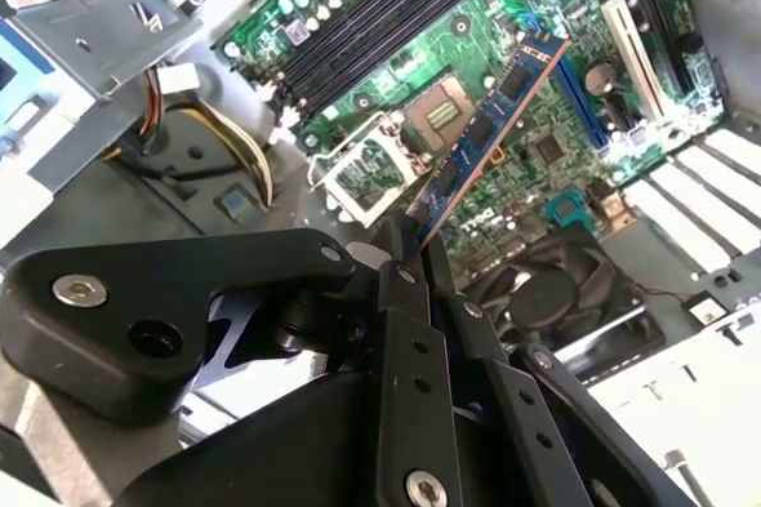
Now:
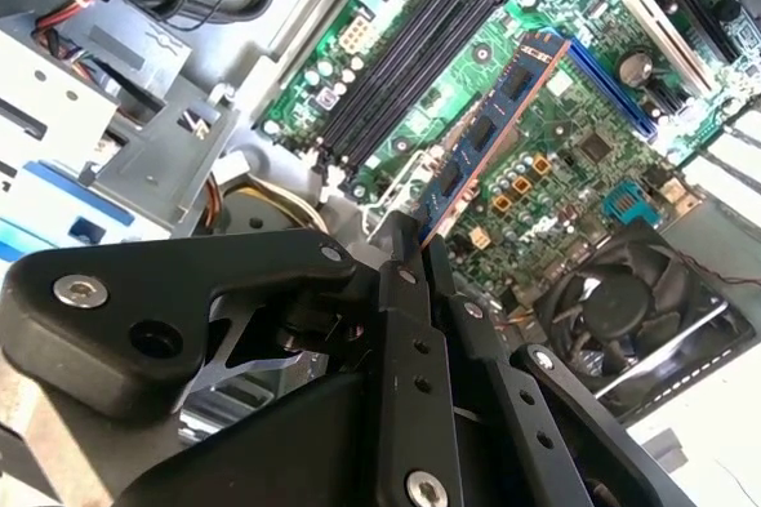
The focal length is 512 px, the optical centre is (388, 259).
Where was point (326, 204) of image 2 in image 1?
[274, 147]
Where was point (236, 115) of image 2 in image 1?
[197, 25]
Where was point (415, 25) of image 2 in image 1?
out of view
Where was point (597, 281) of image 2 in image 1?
[529, 276]
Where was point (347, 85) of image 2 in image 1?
[320, 23]
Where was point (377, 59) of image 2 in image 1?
[356, 4]
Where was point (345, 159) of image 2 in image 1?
[302, 101]
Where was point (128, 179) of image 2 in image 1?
[57, 32]
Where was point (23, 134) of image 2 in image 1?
out of view
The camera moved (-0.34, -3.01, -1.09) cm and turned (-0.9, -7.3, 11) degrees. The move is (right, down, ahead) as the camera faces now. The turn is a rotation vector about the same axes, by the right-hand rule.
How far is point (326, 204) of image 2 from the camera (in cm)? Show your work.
In image 1: (274, 147)
Lens distortion: small
Corrected for the turn = (274, 147) rotated by (0.9, 7.3, -11) degrees = (321, 158)
Shift in y = 158 - 204 = -46 px
Pixels from centre = 158 - 259 = -101 px
Depth = (focal length * move down - pixels from centre * move ahead) / shift = (512 * (-3.01) - (-101) * (-1.09)) / (-46) = (-1541.12 - 110.09) / (-46) = -1651.21 / (-46) = 35.9 cm
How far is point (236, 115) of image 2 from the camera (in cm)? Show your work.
In image 1: (197, 25)
Lens distortion: small
Corrected for the turn = (197, 25) rotated by (0.9, 7.3, -11) degrees = (227, 59)
Shift in y = 59 - 115 = -56 px
Pixels from centre = 59 - 259 = -200 px
Depth = (focal length * move down - pixels from centre * move ahead) / shift = (512 * (-3.01) - (-200) * (-1.09)) / (-56) = (-1541.12 - 218) / (-56) = -1759.12 / (-56) = 31.4 cm
